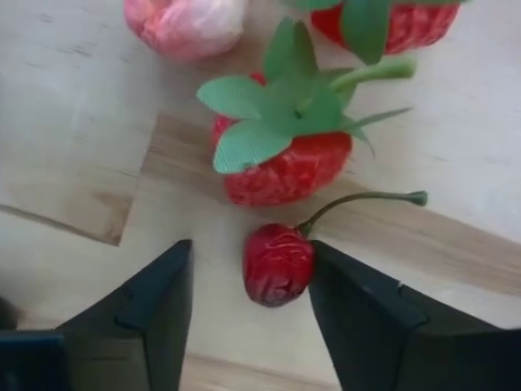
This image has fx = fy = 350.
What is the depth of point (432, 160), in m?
0.102
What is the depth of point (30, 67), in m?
0.091
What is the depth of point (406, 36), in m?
0.067
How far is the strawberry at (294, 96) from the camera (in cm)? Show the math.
Physical size: about 2.8 cm
Edges: (265, 60), (347, 161)
Size in the image = sqrt((347 - 265)^2 + (161 - 60)^2) = 130 px
Depth = focal length * physical size / size in the image = 350 * 2.8 / 130 = 7.5 cm
